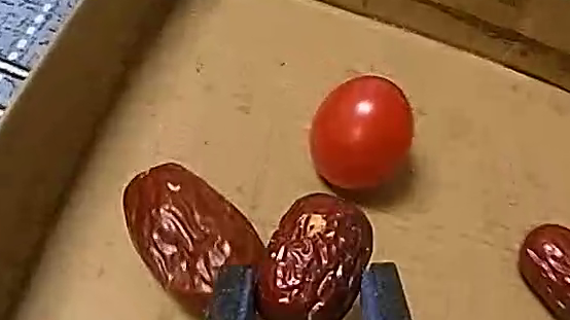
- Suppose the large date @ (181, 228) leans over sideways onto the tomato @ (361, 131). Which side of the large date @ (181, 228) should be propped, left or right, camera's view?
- Right
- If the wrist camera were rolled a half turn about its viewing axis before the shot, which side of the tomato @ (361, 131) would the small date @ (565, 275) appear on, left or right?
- Left
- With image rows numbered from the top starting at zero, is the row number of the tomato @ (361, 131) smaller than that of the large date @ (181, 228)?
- Yes
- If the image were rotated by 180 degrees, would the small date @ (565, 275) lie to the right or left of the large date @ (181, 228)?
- Left
